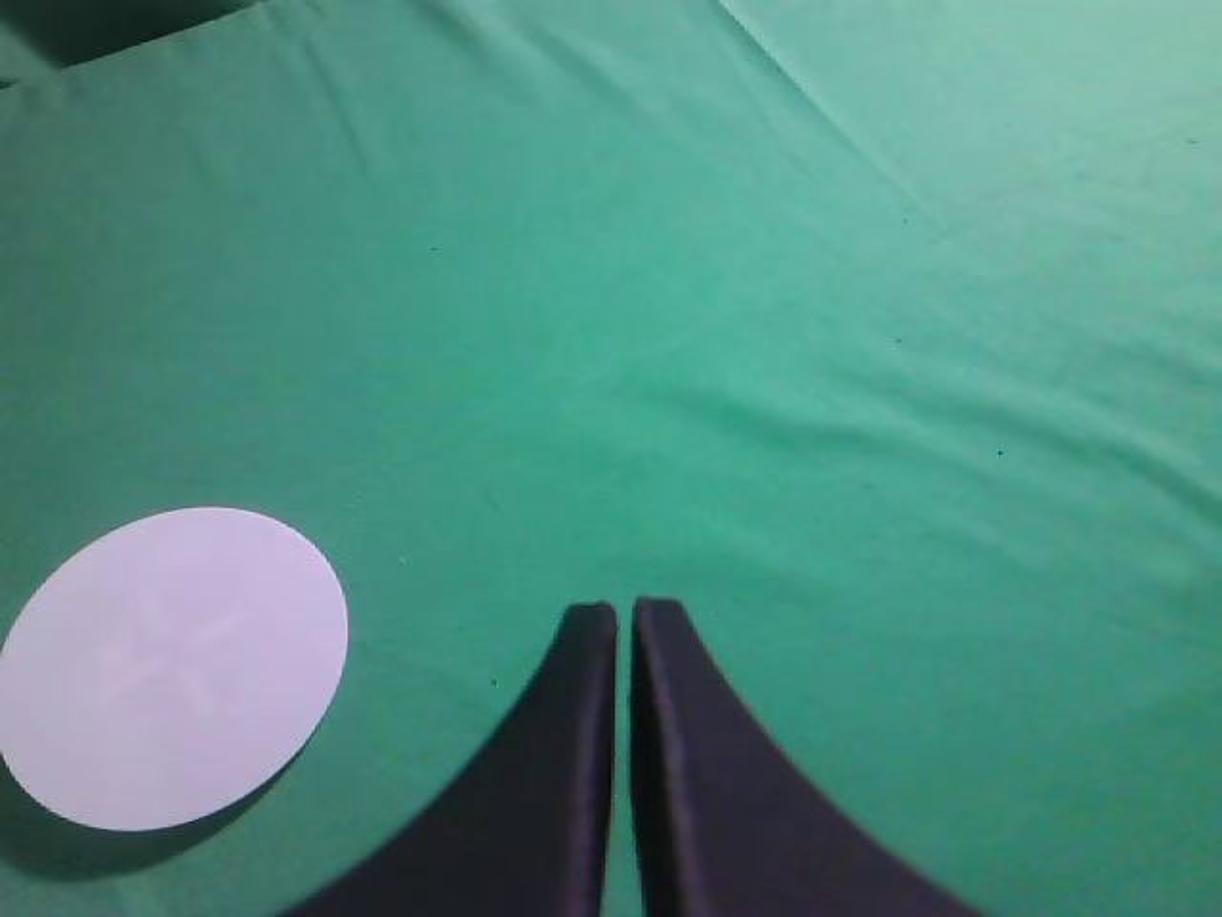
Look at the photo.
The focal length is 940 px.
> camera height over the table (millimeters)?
318 millimeters
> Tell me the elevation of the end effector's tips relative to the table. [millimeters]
200 millimeters
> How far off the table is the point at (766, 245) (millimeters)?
0 millimeters
